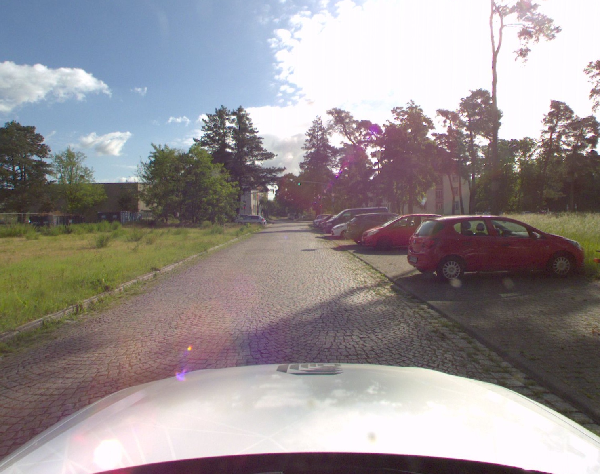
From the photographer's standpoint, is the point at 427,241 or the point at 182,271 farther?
the point at 182,271

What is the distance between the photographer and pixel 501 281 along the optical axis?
845 cm

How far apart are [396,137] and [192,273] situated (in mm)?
43599

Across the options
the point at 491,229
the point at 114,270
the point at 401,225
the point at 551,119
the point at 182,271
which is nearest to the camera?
the point at 491,229

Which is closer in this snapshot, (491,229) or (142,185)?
(491,229)

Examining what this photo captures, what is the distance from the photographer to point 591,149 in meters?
65.1

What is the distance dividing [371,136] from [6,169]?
6223 cm

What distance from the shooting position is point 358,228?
62.1 ft

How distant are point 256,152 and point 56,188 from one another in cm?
3579

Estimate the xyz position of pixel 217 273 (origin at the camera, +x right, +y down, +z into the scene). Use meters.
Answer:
(-2.12, 0.92, 10.21)

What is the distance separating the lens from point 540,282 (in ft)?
27.0

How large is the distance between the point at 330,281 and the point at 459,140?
77069 millimetres

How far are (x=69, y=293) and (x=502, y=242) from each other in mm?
8828

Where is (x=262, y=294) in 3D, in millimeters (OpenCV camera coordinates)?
(-659, 1034, 7240)

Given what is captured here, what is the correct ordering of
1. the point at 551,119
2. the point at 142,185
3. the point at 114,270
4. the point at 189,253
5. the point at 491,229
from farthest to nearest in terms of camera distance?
the point at 551,119 > the point at 142,185 > the point at 189,253 > the point at 114,270 > the point at 491,229

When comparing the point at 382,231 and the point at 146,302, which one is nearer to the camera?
the point at 146,302

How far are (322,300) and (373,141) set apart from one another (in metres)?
46.1

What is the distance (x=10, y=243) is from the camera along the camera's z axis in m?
21.3

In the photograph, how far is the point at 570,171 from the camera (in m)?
63.5

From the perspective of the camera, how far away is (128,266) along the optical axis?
10.5 m

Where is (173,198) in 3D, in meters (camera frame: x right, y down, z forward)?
(-15.01, -4.59, 46.87)

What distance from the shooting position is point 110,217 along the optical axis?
137 feet

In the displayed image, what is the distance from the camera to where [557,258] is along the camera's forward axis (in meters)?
8.76
